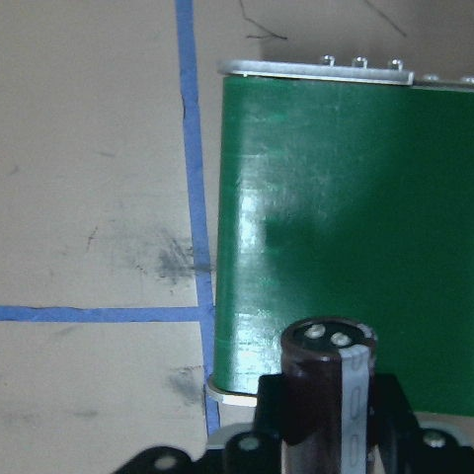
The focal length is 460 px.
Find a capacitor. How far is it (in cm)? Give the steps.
Position in the image: (329, 353)
Endpoints: (286, 395), (369, 395)
Size in pixels = 369 - 286 = 83 px
True size ~ 2.6 cm
Distance = focal length * true size / size in pixels = 460 * 2.6 / 83 = 14.4 cm
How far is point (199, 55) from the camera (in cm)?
25.9
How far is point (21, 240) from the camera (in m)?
0.294
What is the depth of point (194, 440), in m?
0.321
